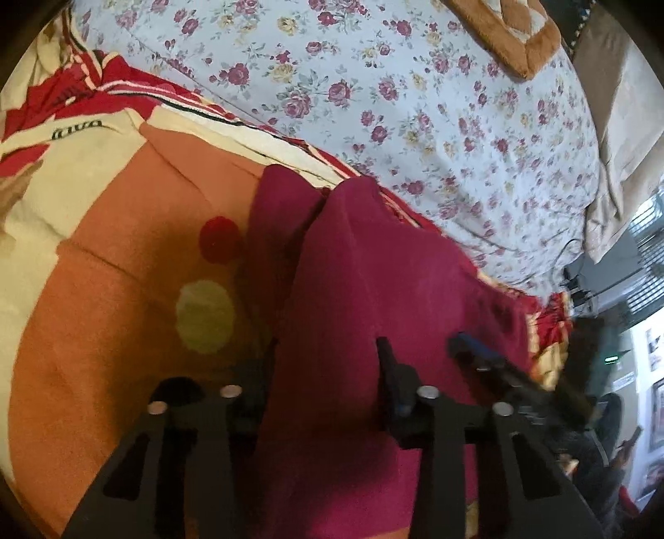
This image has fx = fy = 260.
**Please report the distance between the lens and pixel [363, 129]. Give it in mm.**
About 256 millimeters

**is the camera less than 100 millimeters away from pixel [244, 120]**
No

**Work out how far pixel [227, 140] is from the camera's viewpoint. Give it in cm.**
About 19.3 centimeters

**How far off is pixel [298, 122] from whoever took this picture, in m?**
About 0.240 meters

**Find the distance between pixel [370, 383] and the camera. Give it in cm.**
About 9.2 centimeters

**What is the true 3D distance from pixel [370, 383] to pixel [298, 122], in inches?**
About 10.4 inches

